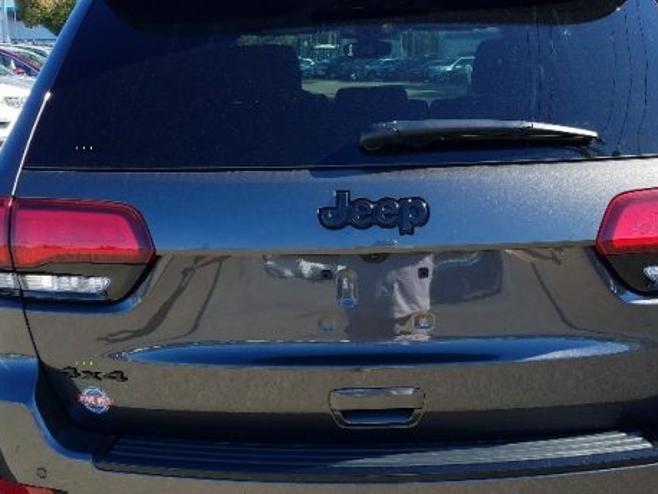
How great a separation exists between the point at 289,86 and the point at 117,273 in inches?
23.7

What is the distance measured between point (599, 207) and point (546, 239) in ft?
0.46

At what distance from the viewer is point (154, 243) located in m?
1.90

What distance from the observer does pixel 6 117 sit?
43.0 ft

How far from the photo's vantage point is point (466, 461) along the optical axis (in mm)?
1858

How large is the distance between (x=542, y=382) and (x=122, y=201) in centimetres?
104

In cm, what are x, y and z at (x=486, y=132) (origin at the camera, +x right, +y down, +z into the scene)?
(36, -26, 188)

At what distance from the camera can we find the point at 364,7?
2.11 metres

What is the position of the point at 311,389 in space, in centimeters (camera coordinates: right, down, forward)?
(-4, 33, 190)

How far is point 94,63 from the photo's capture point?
2.10 meters

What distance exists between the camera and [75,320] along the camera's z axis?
1.96m

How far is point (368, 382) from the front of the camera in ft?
6.20

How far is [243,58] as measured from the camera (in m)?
2.06

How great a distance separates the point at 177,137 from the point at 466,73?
718mm

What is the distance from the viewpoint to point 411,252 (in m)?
1.83

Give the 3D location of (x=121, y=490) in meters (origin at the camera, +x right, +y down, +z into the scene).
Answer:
(-0.48, 0.57, 1.92)

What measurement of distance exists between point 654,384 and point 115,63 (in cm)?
151

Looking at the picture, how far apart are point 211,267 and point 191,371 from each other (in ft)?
0.82
